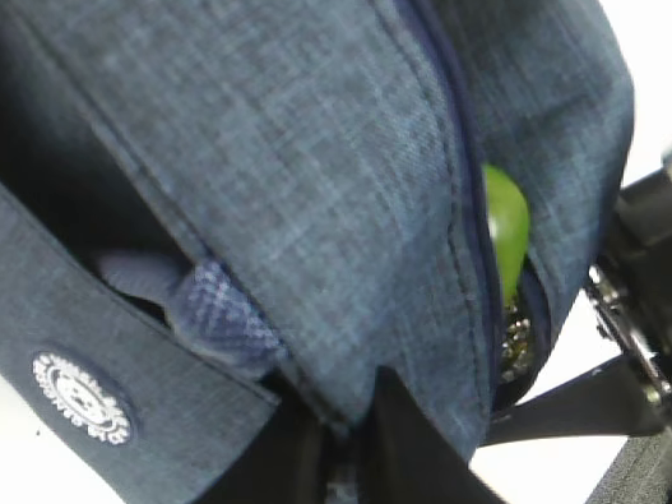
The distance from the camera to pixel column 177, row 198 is 8.7cm.
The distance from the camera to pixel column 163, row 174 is 8.6cm.
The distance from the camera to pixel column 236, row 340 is 9.0cm.
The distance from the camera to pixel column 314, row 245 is 9.2cm.
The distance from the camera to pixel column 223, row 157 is 8.9cm.
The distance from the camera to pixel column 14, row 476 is 23.0cm.
